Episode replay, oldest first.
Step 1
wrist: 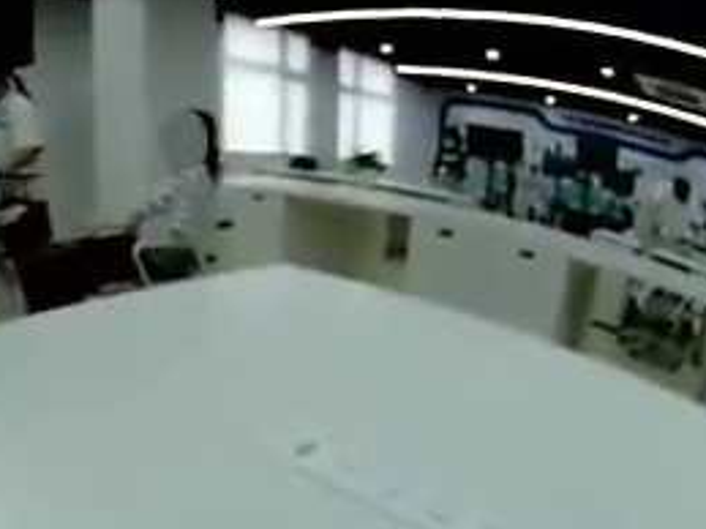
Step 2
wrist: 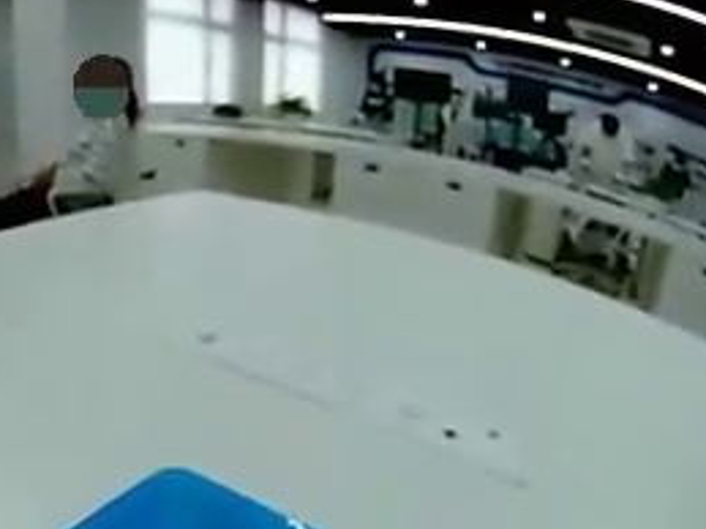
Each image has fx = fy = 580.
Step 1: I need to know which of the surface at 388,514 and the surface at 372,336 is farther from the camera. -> the surface at 372,336
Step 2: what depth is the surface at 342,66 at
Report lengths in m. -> approximately 6.37m
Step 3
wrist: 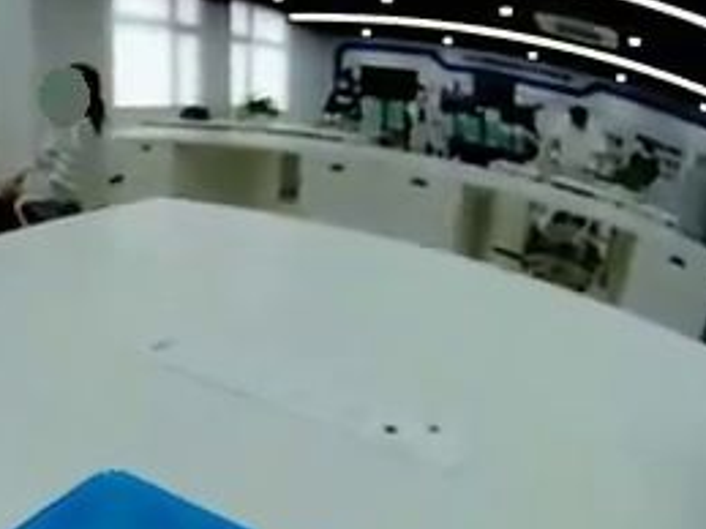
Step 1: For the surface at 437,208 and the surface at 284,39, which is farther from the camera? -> the surface at 284,39
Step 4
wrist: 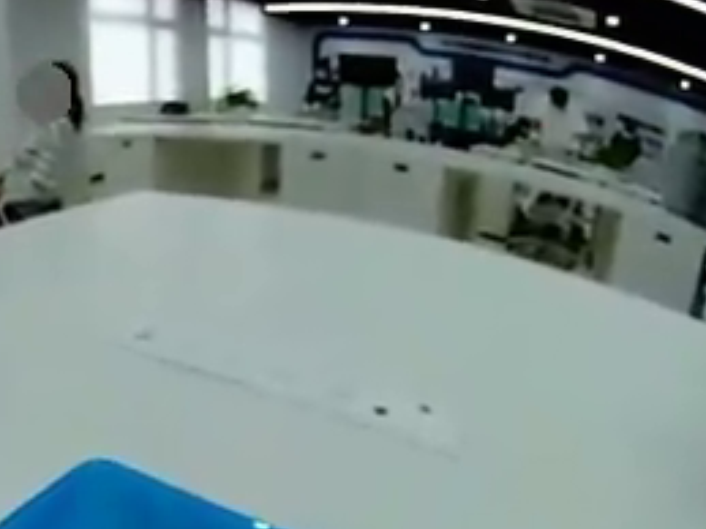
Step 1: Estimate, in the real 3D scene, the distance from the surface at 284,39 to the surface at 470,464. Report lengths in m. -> approximately 6.10m
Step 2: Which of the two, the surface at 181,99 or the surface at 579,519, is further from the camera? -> the surface at 181,99
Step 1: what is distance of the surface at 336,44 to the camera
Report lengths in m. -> approximately 6.31m
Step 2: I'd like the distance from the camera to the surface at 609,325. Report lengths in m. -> approximately 0.68m
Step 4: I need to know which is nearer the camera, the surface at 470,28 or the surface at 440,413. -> the surface at 440,413
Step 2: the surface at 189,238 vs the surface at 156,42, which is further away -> the surface at 156,42
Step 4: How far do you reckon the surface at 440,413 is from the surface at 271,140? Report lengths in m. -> approximately 2.52m
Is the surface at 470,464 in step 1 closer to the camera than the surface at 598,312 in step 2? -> yes
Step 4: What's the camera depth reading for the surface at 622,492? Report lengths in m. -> approximately 0.33m
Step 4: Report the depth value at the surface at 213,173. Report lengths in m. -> approximately 3.50m
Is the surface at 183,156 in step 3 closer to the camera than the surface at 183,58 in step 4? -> yes
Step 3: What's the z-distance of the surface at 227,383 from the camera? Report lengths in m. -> approximately 0.40m
